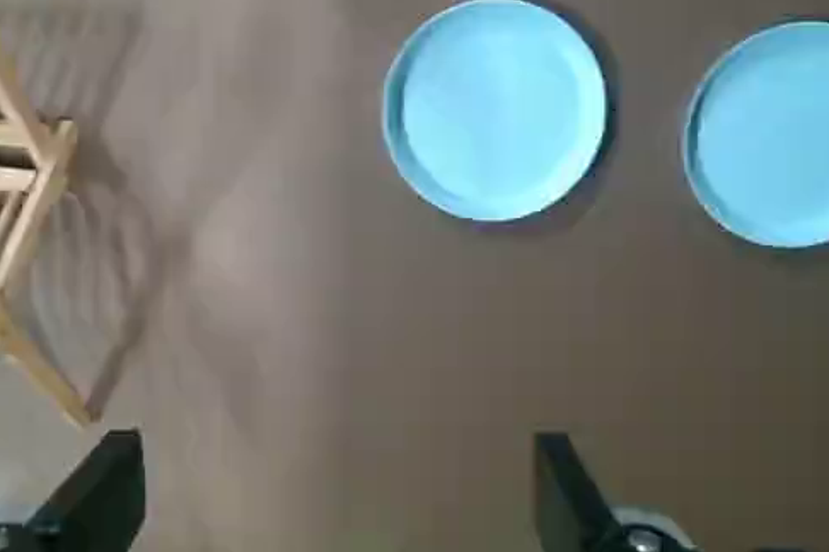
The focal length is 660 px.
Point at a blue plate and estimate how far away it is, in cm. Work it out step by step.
Pixel: (497, 106)
Edge pixels: (384, 109), (604, 109)
Size in pixels = 604 − 384 = 220 px
True size ≈ 18.5 cm
Distance from the camera = focal length × true size ÷ size in pixels = 660 × 18.5 ÷ 220 = 55.5 cm
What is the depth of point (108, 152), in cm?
60.1
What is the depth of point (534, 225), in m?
0.58
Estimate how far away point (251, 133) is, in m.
0.59
